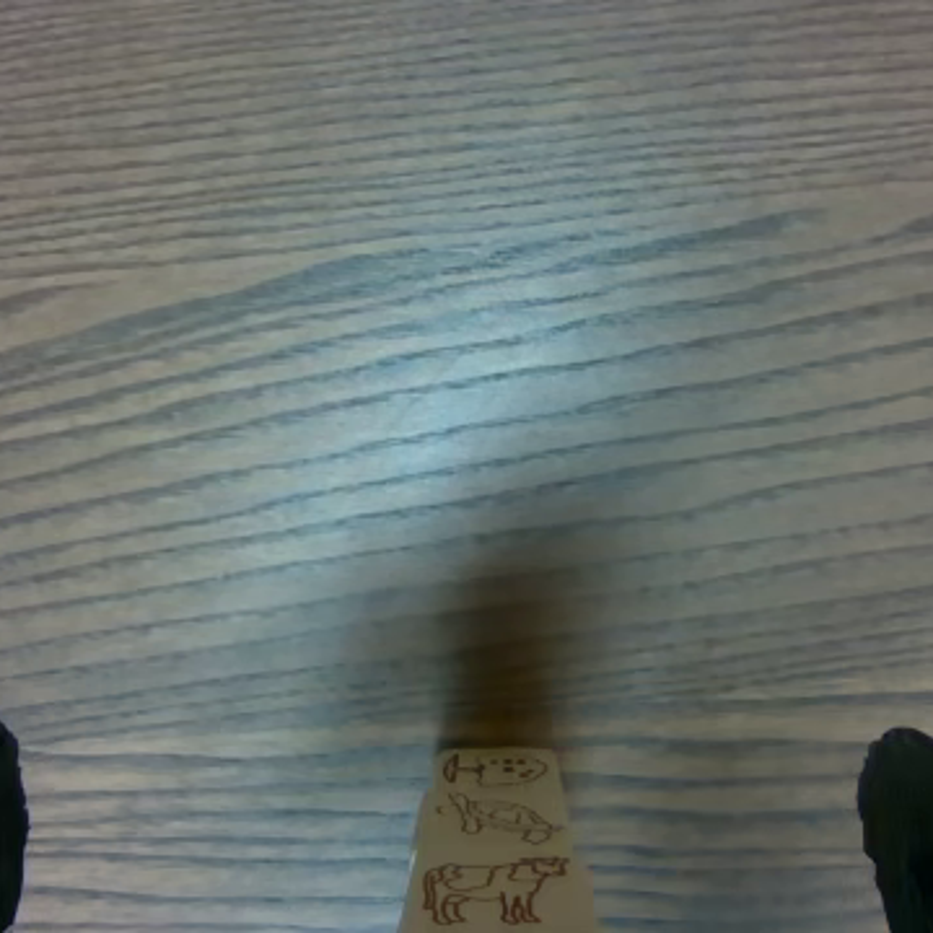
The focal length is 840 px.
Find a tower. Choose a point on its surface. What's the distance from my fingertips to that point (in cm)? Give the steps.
Where the fingertips would meet: at (459, 771), depth ≈ 9.5 cm
Tower: at (496, 843), depth ≈ 15.2 cm
Forward = object depth − fingertip depth = 15.2 − 9.5 = 5.7 cm
Right of the fingertips ≈ 0.7 cm
Down from the fingertips ≈ 3.4 cm
Total distance = √(forward² + right² + down²) = √(5.7² + 0.7² + 3.4²) = 6.7 cm
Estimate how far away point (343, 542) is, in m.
0.214
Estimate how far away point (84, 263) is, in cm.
21.9
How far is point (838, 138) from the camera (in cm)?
21.1
